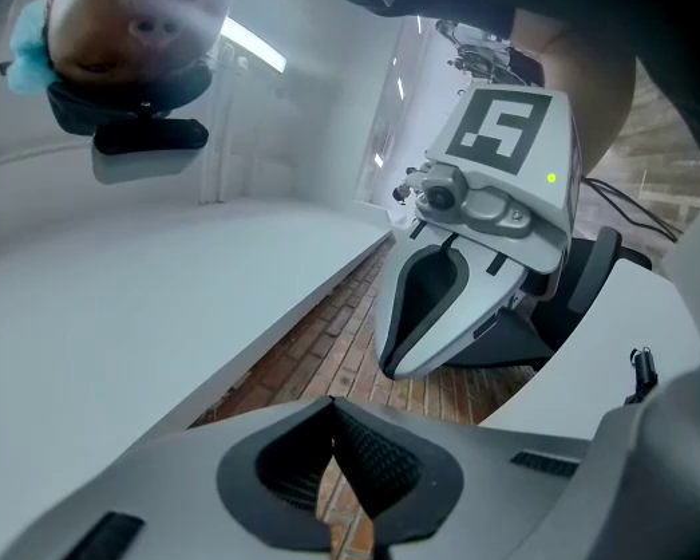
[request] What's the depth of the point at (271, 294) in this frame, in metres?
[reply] 0.569 metres
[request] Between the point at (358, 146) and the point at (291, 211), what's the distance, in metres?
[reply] 1.423 metres
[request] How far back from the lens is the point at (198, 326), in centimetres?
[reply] 36.9 centimetres
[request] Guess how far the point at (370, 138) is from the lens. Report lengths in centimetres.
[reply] 239.1 centimetres
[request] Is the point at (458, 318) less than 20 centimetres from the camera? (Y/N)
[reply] Y
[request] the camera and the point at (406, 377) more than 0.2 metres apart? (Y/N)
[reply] N
